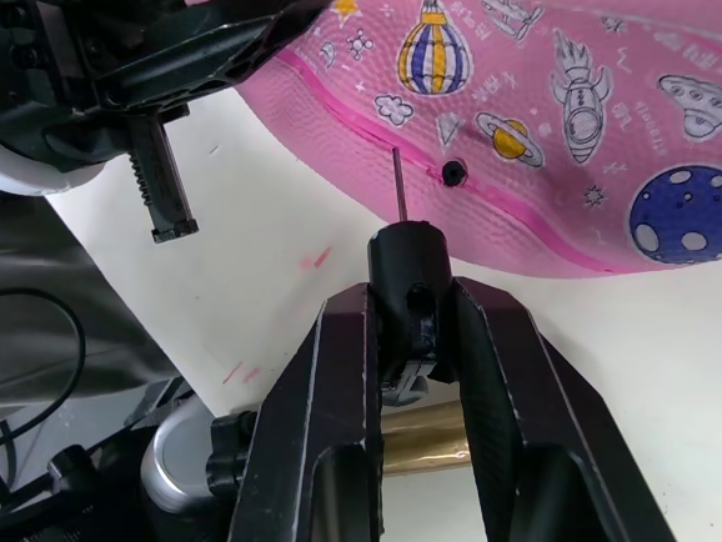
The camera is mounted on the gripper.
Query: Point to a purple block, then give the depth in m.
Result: Purple block not visible.
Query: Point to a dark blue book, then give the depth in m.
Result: No dark blue book in view.
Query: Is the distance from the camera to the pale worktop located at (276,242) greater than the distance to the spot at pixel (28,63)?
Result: Yes.
